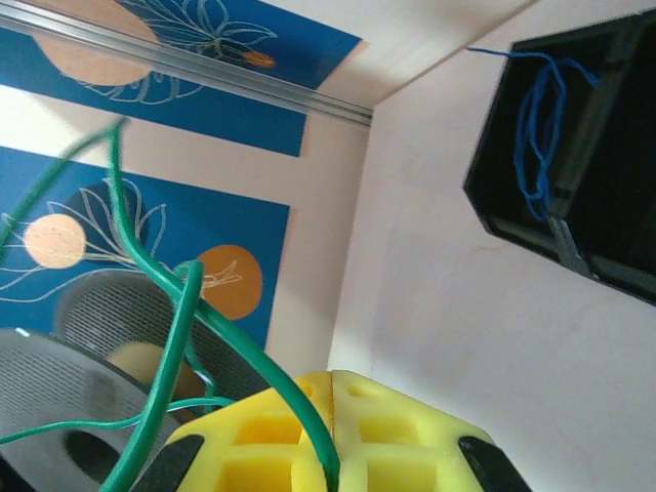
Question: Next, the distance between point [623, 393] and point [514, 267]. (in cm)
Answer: It comes to 15.6 centimeters.

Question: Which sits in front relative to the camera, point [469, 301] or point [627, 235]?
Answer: Point [627, 235], it seems.

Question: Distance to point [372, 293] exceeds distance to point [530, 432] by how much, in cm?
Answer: About 35.6 centimeters further away.

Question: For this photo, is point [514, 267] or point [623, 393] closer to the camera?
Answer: Point [623, 393] is closest.

